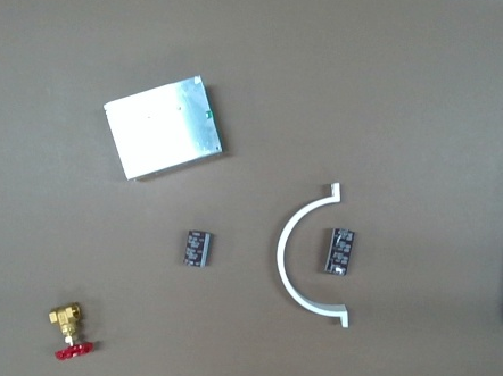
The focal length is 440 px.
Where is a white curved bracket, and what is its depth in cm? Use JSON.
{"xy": [326, 309], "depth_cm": 61.4}
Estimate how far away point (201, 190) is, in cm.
61.3
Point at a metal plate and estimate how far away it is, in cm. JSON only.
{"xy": [162, 126], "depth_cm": 56.5}
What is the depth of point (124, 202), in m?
0.61
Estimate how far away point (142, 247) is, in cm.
62.3
